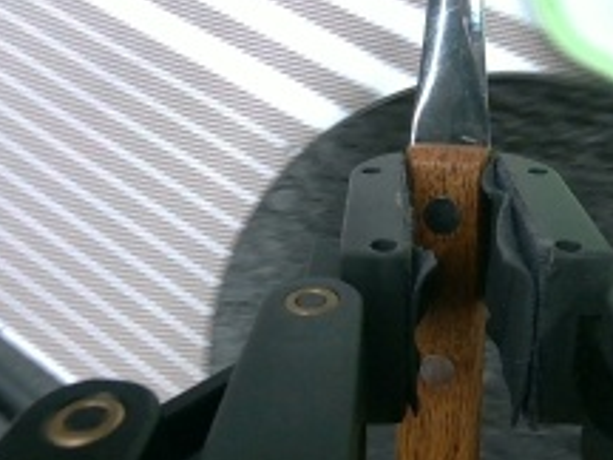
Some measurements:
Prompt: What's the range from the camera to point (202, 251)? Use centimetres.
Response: Around 26.7 cm.

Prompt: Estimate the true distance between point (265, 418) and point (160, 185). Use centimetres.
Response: Around 22.6 cm.

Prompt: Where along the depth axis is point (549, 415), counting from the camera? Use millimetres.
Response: Around 79 mm.

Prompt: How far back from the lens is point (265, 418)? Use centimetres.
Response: Around 5.9 cm.

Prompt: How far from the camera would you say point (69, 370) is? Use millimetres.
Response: Around 298 mm.

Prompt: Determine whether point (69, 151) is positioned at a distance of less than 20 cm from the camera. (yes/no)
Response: No.

